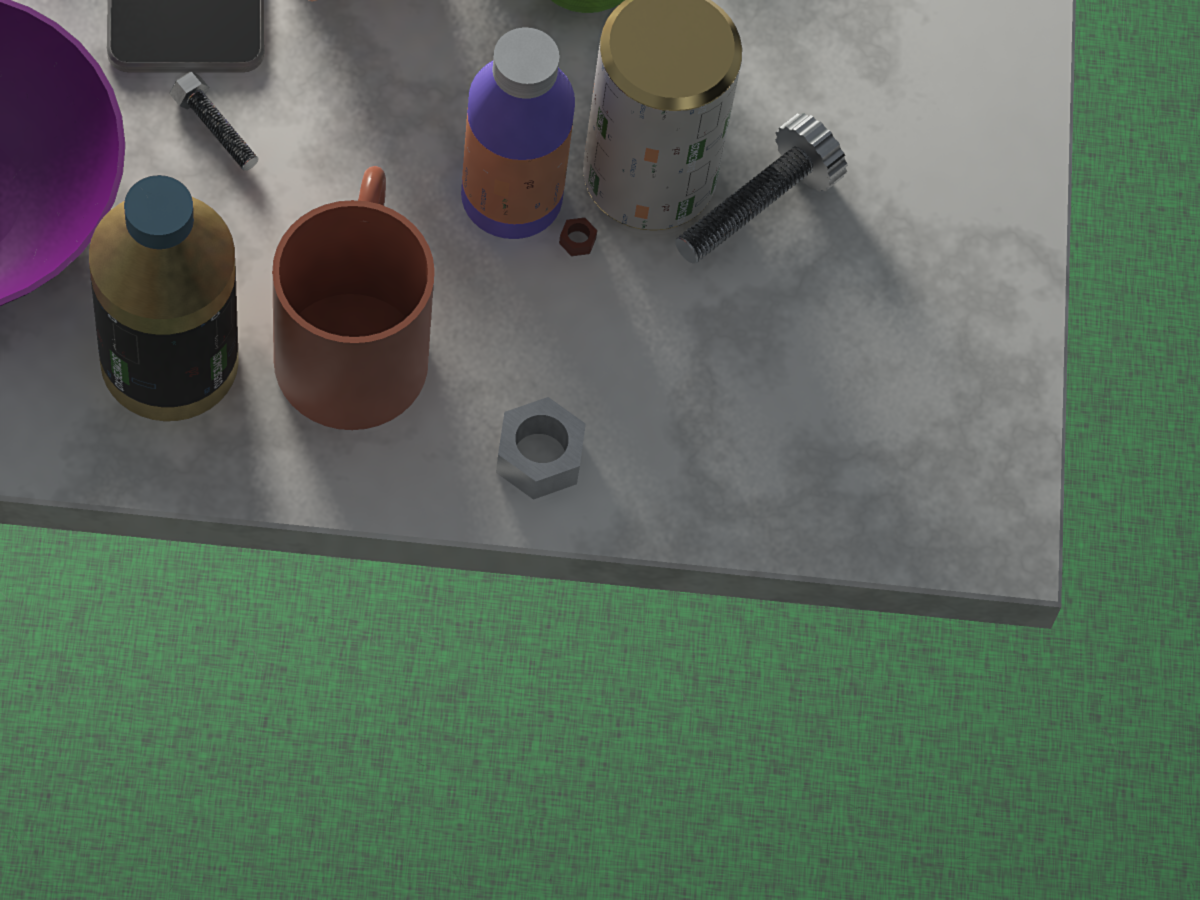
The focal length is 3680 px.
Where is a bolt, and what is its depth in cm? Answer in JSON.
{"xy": [795, 165], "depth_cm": 178.5}
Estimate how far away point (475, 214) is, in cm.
177.9
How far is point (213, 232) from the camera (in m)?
1.642
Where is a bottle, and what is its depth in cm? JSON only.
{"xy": [165, 301], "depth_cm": 163.2}
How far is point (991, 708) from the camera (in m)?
2.628
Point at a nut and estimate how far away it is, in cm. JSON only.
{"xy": [548, 424], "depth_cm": 173.1}
